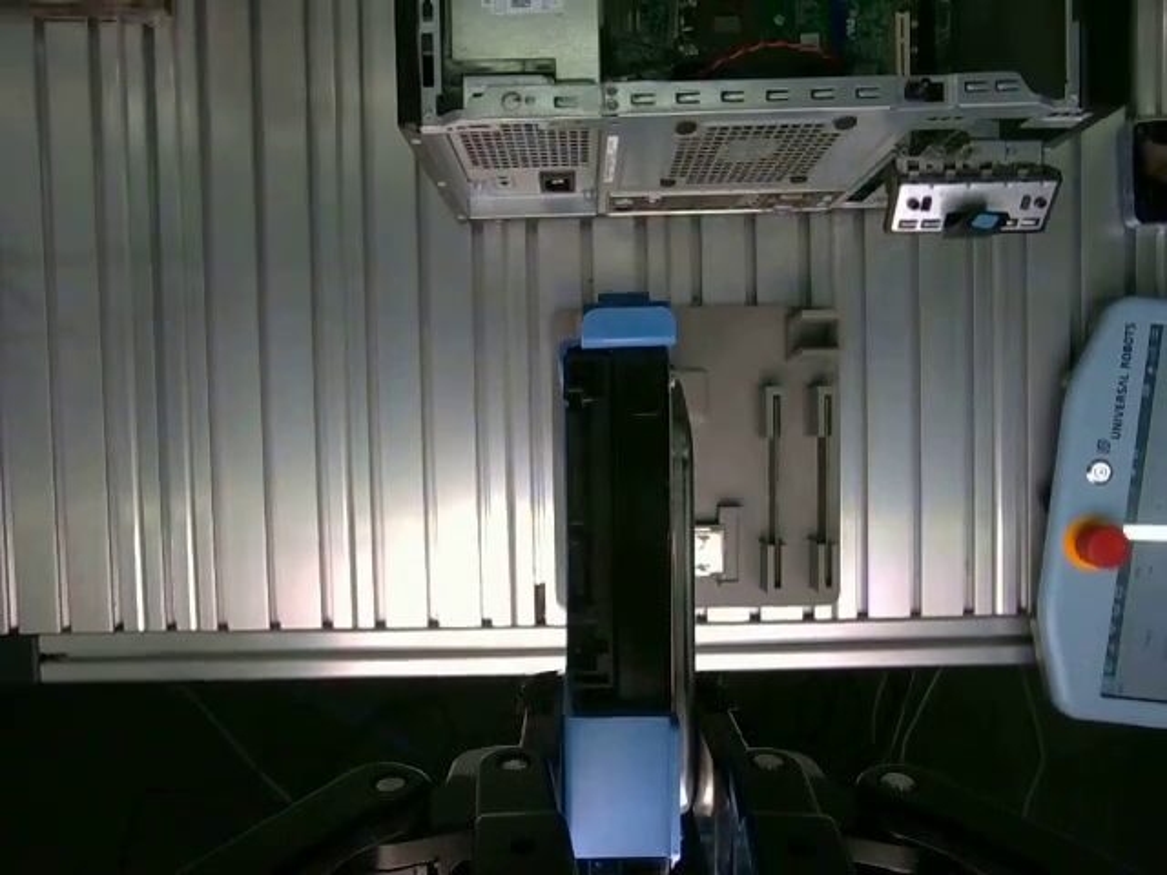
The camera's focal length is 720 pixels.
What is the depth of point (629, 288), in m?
0.525
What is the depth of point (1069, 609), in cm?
49.9
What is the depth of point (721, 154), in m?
0.404
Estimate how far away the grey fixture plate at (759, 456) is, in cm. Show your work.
Actual size ≈ 21.7 cm
Opposite edges: (755, 306), (757, 607)
Size in pixels = √((757 - 755)² + (607 - 306)²) = 301 px
Depth = focal length · actual size / size in pixels = 720 · 21.7 / 301 = 51.9 cm
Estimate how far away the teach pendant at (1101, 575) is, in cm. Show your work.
Actual size ≈ 28.2 cm
Opposite edges: (1101, 318), (1101, 720)
Size in pixels = 720 - 318 = 402 px
Depth = focal length · actual size / size in pixels = 720 · 28.2 / 402 = 50.5 cm
